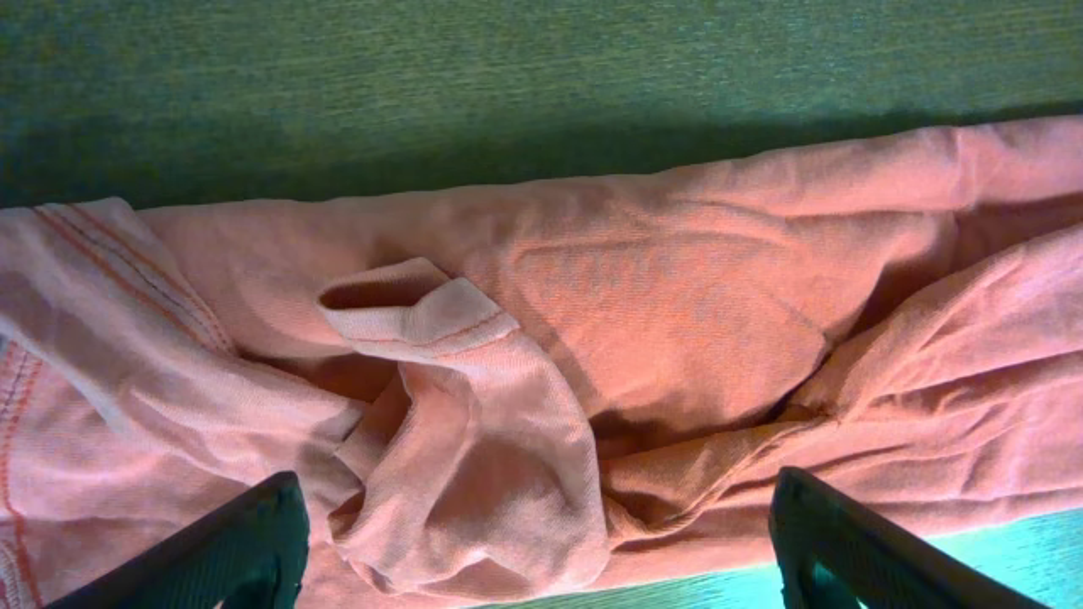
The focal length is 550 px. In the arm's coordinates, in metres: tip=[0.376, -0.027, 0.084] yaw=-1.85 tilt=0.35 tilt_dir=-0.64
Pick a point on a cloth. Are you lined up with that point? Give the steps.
Cloth: at (535, 362)
Spot straight below the gripper: (513, 404)
Gap right in the picture ≈ 0.005 m
Gap up in the picture ≈ 0.014 m
Picture right, in the arm's axes = (cos(yaw), sin(yaw)) = (cos(-1.85), sin(-1.85)) = (-0.276, -0.961)
Picture up, in the arm's axes = (-sin(yaw), cos(yaw)) = (0.961, -0.276)
Move = gap right × picture right + gap up × picture up = 0.005 × (-0.276, -0.961) + 0.014 × (0.961, -0.276) = (0.012, -0.009) m
New position = tip + move = (0.376, -0.027) + (0.012, -0.009) = (0.388, -0.036) m
Distance to move = √(0.012² + (-0.009)²) = 0.015 m
Lined up (within 0.02 m)? 0.015 < 0.02, so yes
